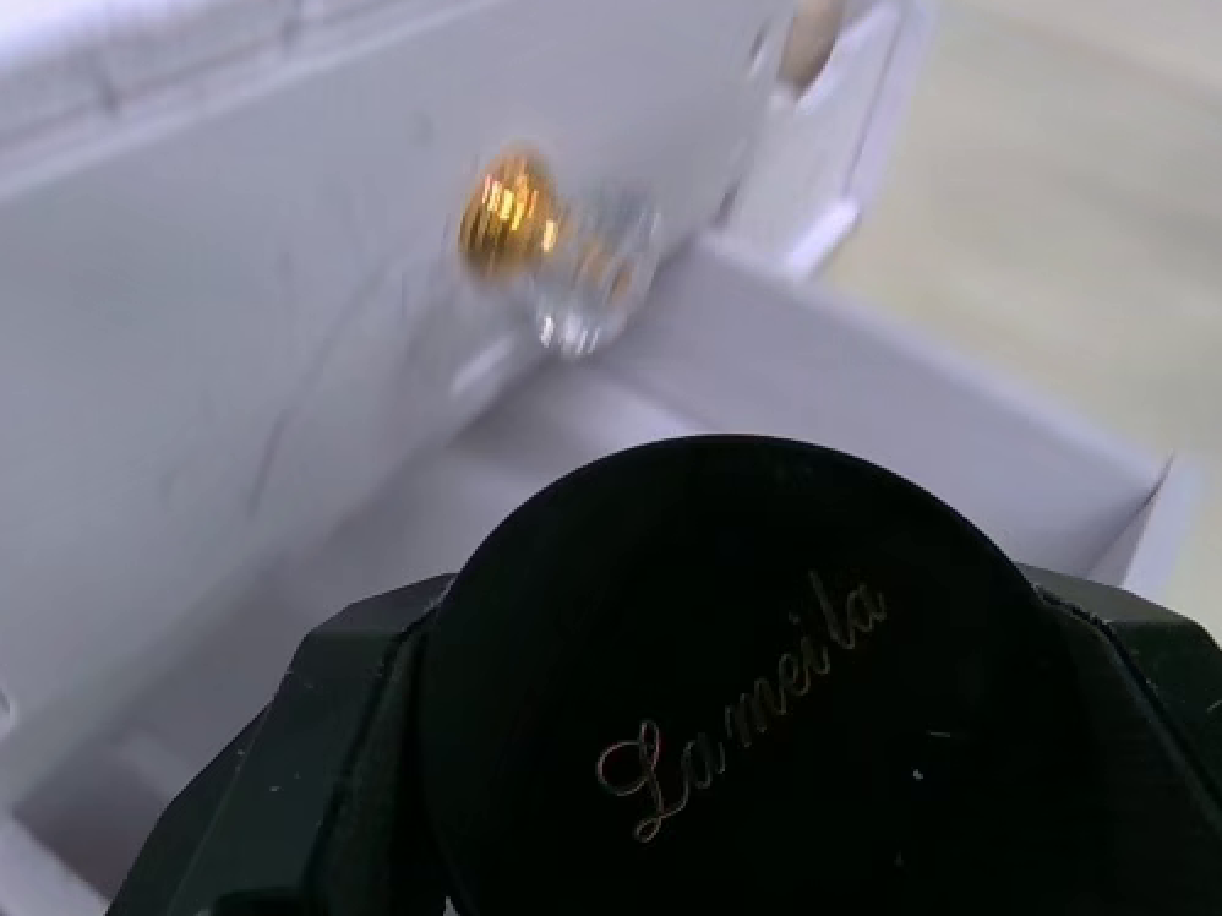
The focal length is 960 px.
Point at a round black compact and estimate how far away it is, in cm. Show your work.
Pixel: (748, 704)
Edge pixels: (422, 772), (1071, 772)
Apparent size = 1071 - 422 = 649 px
Real size ≈ 4.9 cm
Depth = focal length · real size / apparent size = 960 · 4.9 / 649 = 7.2 cm
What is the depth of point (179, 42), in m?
0.07
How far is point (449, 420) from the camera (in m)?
0.12
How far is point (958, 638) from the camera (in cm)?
7.8
